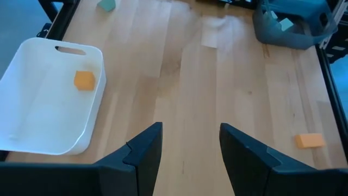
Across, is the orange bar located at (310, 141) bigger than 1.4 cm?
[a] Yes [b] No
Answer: [a] Yes
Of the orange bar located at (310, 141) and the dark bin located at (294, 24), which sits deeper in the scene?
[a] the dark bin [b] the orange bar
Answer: [a] the dark bin
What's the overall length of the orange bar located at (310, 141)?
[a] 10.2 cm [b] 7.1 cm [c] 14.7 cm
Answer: [b] 7.1 cm
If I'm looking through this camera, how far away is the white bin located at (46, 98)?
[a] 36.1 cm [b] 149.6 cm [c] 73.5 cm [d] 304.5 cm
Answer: [a] 36.1 cm
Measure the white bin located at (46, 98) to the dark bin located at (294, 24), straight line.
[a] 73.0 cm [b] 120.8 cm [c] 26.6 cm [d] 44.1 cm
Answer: [a] 73.0 cm
